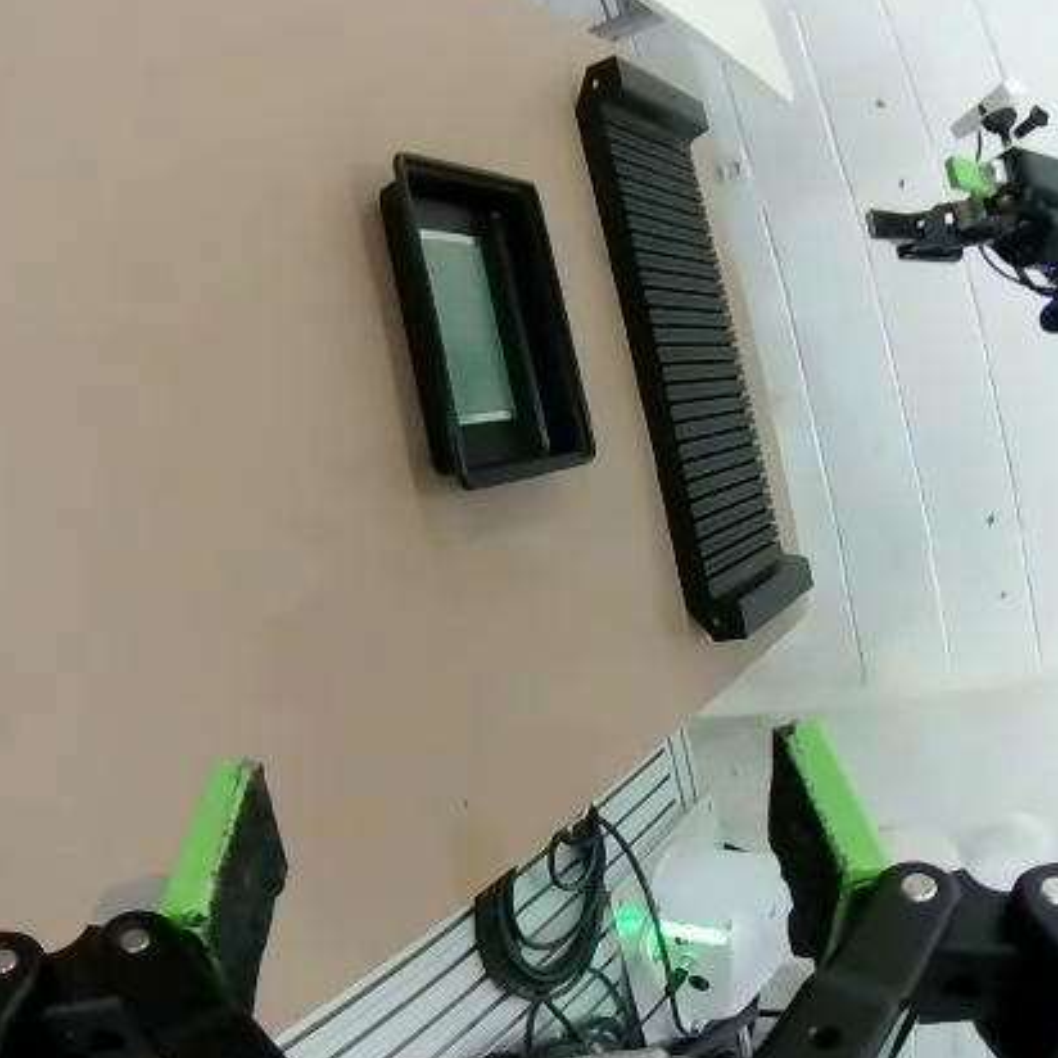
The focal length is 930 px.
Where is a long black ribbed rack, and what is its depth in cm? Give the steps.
Location: (638, 121)
Edge pixels: (626, 63), (757, 628)
Size in the image = sqrt((757 - 626)^2 + (628 - 63)^2) = 580 px
Actual size ≈ 47.4 cm
Distance = focal length * actual size / size in the image = 930 * 47.4 / 580 = 76.0 cm
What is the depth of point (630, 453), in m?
0.695
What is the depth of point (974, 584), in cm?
171.5
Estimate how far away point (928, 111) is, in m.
1.656
